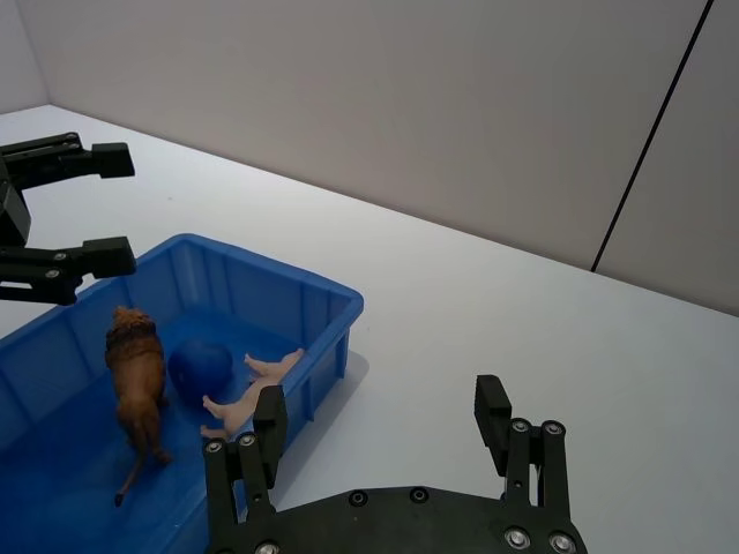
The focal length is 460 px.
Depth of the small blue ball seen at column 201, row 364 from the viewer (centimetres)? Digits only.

32.2

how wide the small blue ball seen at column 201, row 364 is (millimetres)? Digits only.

45

